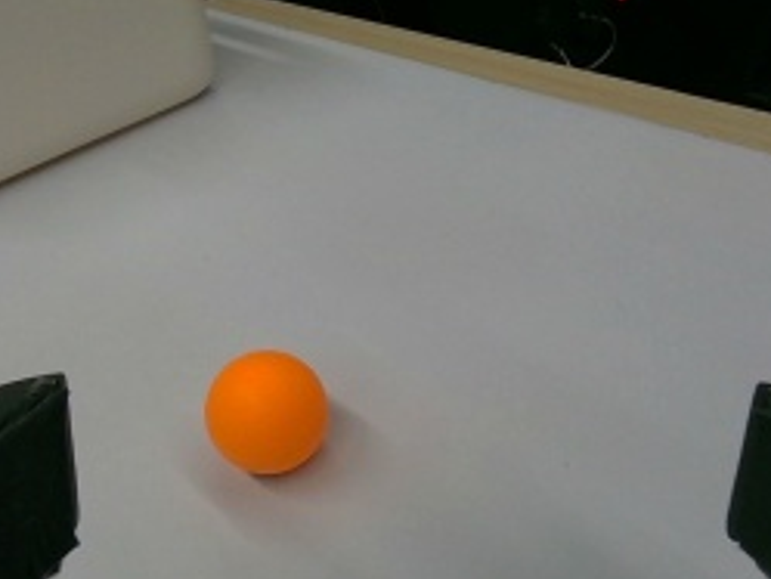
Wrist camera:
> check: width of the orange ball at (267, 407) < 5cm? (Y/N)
Y.
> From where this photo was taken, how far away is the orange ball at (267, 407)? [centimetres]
20.9cm.
